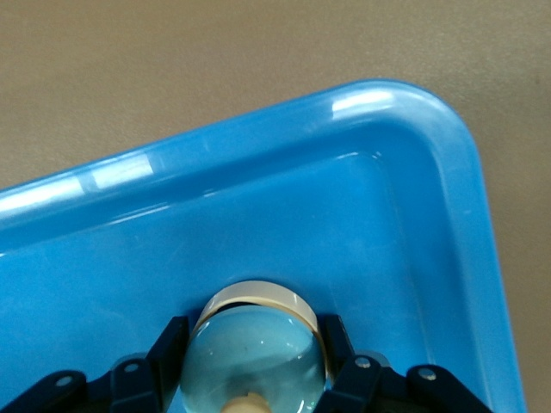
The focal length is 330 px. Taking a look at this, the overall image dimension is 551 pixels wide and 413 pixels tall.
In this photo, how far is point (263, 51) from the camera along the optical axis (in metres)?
0.136

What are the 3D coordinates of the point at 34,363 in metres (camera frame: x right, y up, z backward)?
(-0.120, -0.077, -0.163)

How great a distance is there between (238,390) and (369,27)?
0.147 m

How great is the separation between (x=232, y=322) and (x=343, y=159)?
79 millimetres

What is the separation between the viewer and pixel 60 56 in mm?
139

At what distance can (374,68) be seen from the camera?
13.5 centimetres

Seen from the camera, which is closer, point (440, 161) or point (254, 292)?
point (440, 161)

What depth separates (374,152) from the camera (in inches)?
5.27

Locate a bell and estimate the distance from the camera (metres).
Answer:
(250,362), 0.119 metres

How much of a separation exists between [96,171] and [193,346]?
0.074 metres

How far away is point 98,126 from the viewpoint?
0.472 feet

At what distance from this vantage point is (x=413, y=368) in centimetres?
10.7

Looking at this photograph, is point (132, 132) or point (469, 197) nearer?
point (469, 197)

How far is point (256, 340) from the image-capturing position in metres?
0.122

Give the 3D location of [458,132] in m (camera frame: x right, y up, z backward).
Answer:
(0.059, 0.025, -0.108)

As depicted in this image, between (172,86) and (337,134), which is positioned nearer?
(337,134)

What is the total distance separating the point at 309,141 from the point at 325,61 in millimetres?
44

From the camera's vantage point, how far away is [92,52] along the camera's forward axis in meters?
0.138
